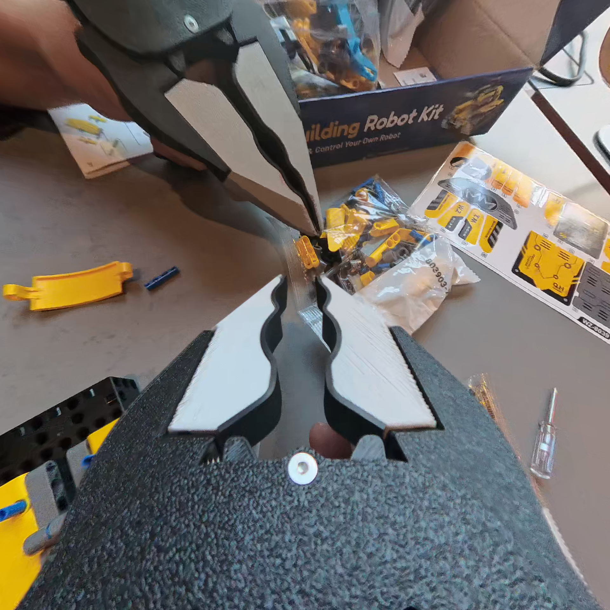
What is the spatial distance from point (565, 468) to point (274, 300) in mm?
216

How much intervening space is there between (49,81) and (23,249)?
0.366 ft

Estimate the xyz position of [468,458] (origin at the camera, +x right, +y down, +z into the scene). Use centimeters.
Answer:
(3.7, 3.4, 5.7)

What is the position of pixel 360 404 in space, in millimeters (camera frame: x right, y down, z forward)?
(15, 27, 69)

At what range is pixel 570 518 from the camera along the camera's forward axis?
0.507 feet

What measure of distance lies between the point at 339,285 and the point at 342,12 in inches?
9.13

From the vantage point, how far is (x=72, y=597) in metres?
0.04

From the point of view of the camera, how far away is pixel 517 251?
0.22 meters

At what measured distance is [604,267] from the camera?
225mm

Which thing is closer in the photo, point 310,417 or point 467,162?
point 310,417

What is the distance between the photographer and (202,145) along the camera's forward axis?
4.93 inches

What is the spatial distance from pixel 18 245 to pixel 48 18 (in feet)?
0.45

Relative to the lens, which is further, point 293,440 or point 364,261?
point 364,261

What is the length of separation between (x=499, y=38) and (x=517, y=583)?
1.249 feet

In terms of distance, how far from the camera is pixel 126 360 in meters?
0.16

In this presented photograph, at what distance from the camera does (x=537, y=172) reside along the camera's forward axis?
0.26 m

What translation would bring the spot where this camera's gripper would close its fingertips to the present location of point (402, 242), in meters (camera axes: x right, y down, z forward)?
(0.072, -0.032, 0.035)

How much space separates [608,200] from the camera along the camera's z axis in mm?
256

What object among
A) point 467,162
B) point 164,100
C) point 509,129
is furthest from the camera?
point 509,129

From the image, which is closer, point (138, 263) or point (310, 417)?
point (310, 417)

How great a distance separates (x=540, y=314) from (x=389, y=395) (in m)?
0.21

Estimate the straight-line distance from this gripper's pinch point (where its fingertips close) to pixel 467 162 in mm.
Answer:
231

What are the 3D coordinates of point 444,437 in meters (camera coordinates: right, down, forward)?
(0.033, 0.032, 0.062)

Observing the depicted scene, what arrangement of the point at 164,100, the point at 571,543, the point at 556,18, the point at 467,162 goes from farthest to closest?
the point at 467,162 → the point at 556,18 → the point at 571,543 → the point at 164,100

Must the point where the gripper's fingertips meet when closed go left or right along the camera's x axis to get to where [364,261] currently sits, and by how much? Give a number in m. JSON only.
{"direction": "right", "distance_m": 0.043}

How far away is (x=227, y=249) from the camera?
197 mm

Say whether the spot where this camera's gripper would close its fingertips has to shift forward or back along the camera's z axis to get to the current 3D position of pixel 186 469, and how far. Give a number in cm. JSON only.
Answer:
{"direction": "back", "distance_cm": 9.8}
